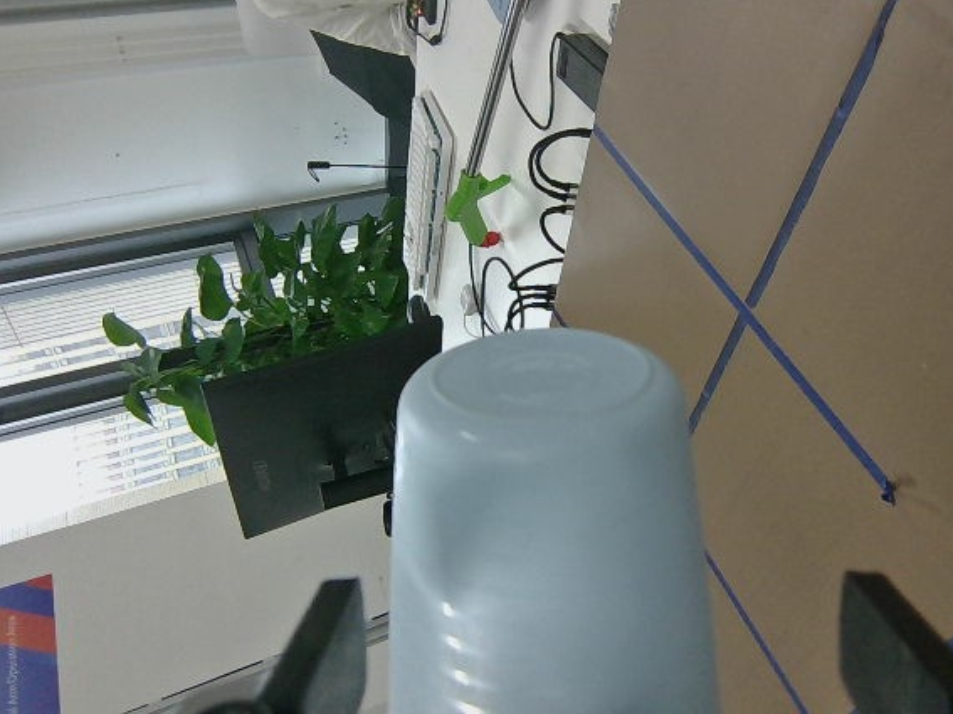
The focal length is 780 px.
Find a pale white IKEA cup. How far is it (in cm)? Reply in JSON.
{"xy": [548, 592], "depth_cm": 14.4}
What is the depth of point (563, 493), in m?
0.143
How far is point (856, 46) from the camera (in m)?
0.424
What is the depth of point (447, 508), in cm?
14.9
